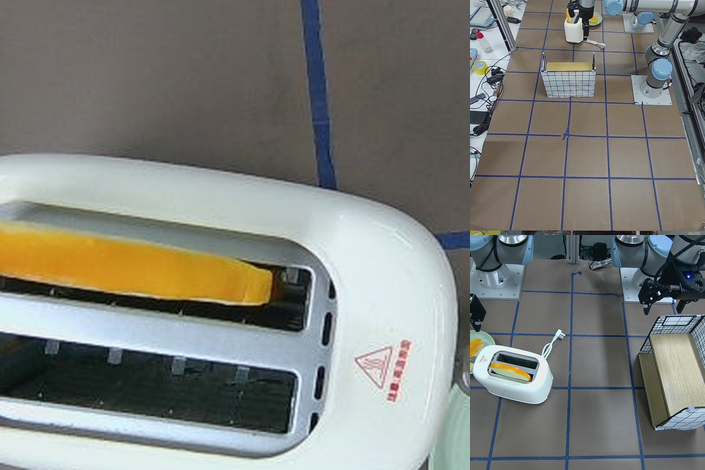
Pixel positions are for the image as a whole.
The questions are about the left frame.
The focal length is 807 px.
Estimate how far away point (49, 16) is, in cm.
46.2
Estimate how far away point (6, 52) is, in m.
0.47
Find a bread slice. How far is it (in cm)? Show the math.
Location: (106, 262)
Opposite edges: (102, 291), (111, 239)
Span in the image = √((111 - 102)² + (291 - 239)²) = 53 px
True span ≈ 1.6 cm
Depth = focal length · true span / span in the image = 807 · 1.6 / 53 = 24.4 cm
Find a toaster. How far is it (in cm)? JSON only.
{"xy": [375, 283], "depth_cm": 31.6}
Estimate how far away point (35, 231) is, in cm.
24.1
